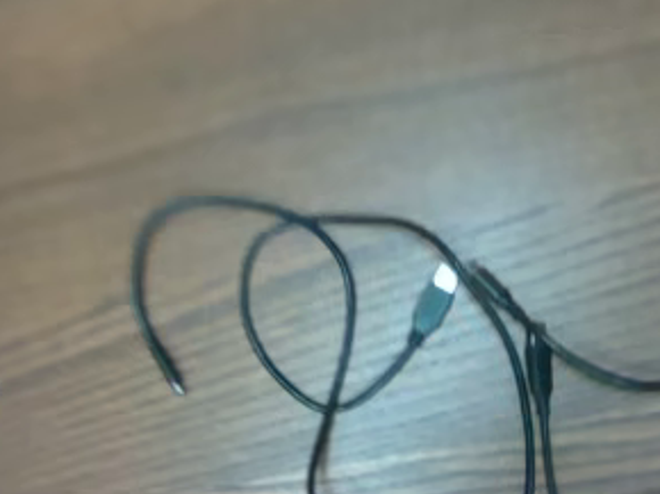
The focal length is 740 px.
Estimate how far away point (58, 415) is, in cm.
44.5
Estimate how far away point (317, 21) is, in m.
0.49
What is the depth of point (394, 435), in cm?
40.8
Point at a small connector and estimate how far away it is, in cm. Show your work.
Position in the image: (435, 297)
Opposite edges: (414, 343), (451, 269)
Span in the image = √((451 − 414)² + (343 − 269)²) = 83 px
Physical span ≈ 4.7 cm
Depth = focal length × physical span / span in the image = 740 × 4.7 / 83 = 41.9 cm
